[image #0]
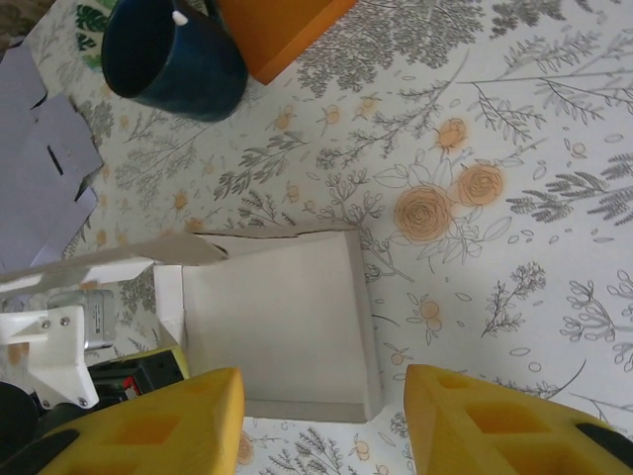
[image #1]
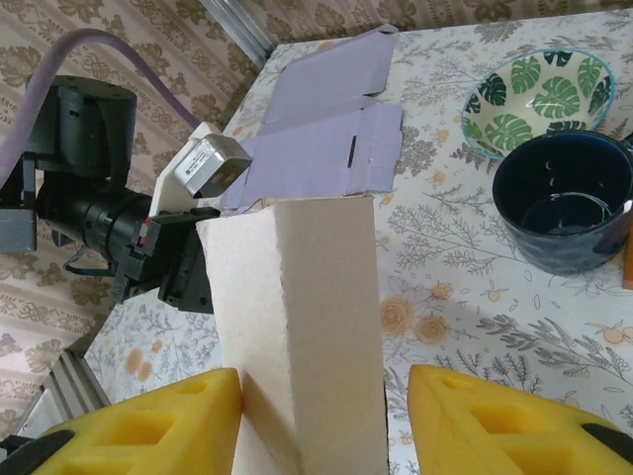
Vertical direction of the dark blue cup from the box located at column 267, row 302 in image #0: up
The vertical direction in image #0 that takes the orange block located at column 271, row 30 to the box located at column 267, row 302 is down.
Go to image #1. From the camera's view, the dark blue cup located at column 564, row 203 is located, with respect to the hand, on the right.
